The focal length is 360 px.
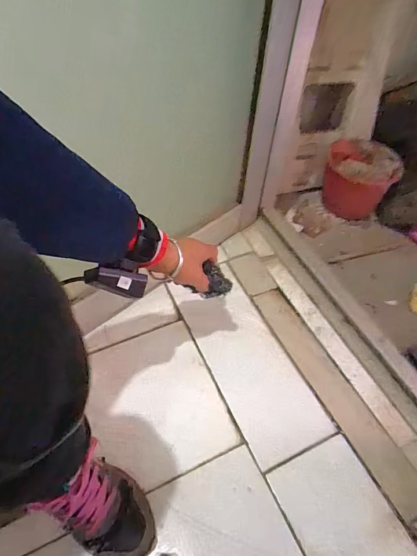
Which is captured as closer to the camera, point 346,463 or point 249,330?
point 346,463

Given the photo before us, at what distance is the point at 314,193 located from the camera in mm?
1089

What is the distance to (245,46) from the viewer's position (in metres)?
0.471

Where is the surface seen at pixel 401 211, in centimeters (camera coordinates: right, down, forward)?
(54.8, -19.0, 101.3)

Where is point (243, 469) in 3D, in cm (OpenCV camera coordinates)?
(5.1, 28.0, 52.0)

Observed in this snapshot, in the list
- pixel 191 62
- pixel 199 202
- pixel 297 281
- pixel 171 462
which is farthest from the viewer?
pixel 297 281

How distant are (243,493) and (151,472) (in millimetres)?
134

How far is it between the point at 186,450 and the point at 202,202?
390mm

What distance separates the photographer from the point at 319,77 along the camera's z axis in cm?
93.4

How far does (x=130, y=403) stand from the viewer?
0.578 meters

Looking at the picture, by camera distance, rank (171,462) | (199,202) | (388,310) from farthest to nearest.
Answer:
(388,310)
(199,202)
(171,462)

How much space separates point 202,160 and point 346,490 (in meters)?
0.519

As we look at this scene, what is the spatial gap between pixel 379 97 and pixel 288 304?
34.32 inches

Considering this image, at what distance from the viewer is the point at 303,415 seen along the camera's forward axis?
0.574 m

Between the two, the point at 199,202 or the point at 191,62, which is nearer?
the point at 191,62

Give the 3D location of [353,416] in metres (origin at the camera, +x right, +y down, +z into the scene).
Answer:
(0.232, 0.222, 0.571)

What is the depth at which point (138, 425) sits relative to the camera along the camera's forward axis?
559mm

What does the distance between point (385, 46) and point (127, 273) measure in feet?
3.489

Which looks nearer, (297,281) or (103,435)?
(103,435)

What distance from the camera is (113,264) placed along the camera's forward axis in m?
0.409

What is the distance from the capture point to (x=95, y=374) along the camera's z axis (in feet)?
1.968

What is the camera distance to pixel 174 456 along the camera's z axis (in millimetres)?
530

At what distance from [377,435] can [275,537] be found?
215mm
